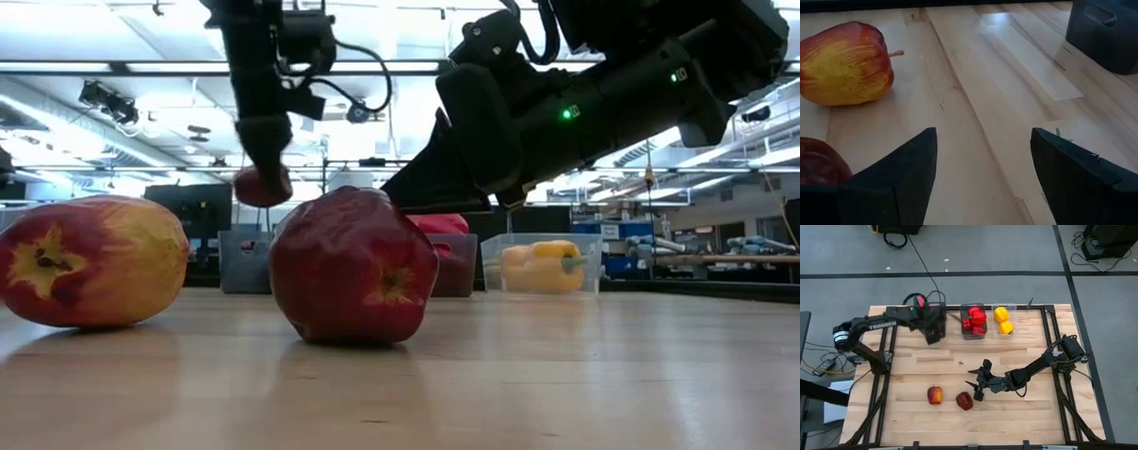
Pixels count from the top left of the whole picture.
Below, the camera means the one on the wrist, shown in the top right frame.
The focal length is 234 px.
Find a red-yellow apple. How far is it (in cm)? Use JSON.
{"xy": [842, 64], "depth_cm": 19.3}
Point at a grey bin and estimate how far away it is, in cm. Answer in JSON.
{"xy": [1131, 28], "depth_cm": 27.2}
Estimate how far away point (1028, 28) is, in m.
0.401
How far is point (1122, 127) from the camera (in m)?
0.233
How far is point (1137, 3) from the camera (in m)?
0.410
